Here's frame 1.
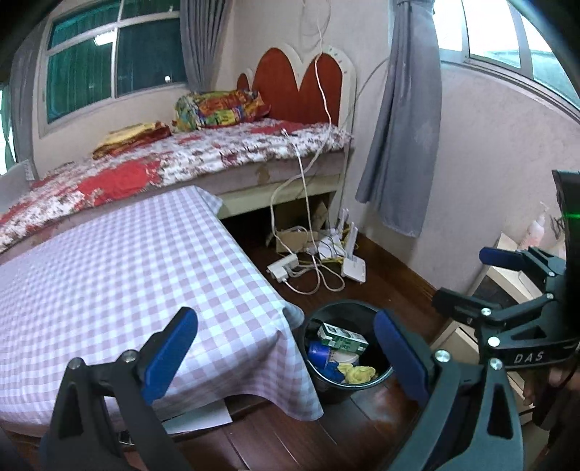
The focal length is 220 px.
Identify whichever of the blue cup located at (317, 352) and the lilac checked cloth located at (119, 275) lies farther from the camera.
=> Of the blue cup located at (317, 352) and the lilac checked cloth located at (119, 275), the more distant from the viewpoint is the blue cup.
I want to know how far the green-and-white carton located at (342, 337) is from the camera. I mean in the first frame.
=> Measured from the camera, the green-and-white carton located at (342, 337) is 51.4 centimeters away.
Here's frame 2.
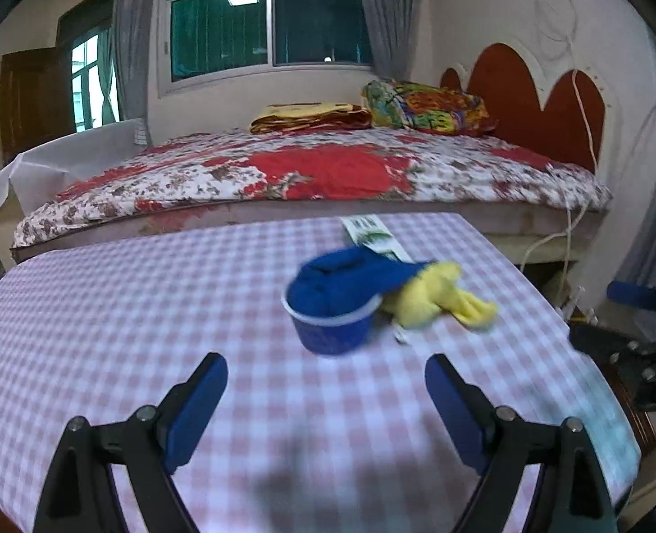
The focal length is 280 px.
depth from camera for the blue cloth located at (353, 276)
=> The range from the camera to the blue cloth located at (353, 276) is 22.3 centimeters.
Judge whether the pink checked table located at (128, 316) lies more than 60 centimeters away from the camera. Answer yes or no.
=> no
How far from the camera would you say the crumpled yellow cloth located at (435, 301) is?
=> The image puts the crumpled yellow cloth located at (435, 301) at a depth of 24.5 centimeters.
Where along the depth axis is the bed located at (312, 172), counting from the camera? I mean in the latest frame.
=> The estimated depth of the bed located at (312, 172) from the camera is 50.0 centimeters.
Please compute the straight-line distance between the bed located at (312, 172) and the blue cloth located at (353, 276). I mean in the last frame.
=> Measured point to point, the bed located at (312, 172) and the blue cloth located at (353, 276) are 33.7 centimeters apart.
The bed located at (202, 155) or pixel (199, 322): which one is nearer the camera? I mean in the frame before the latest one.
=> In the comparison between the bed located at (202, 155) and pixel (199, 322), the closer to the camera is pixel (199, 322).
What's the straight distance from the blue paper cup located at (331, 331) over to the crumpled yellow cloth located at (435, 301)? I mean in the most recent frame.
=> In the real scene, the blue paper cup located at (331, 331) and the crumpled yellow cloth located at (435, 301) are separated by 10.7 centimeters, point to point.
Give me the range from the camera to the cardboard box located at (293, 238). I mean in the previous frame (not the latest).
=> The distance from the camera to the cardboard box located at (293, 238) is 101.2 centimeters.
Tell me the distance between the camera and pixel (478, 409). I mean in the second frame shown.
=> The estimated depth of pixel (478, 409) from the camera is 6.9 centimeters.
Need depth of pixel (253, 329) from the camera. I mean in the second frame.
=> Pixel (253, 329) sits 26.4 centimeters from the camera.
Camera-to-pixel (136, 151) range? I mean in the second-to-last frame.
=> The estimated depth of pixel (136, 151) from the camera is 81.0 centimeters.
